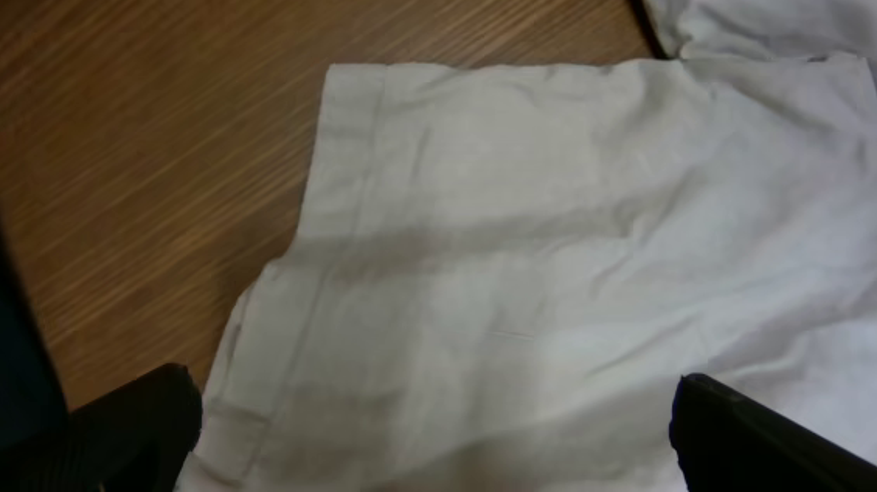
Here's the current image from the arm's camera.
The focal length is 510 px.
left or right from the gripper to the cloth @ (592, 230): right
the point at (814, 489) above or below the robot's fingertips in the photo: below
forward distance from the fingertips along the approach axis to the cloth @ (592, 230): 0.158 m
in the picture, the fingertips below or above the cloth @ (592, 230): below
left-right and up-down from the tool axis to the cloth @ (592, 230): 0.080 m right / 0.049 m down
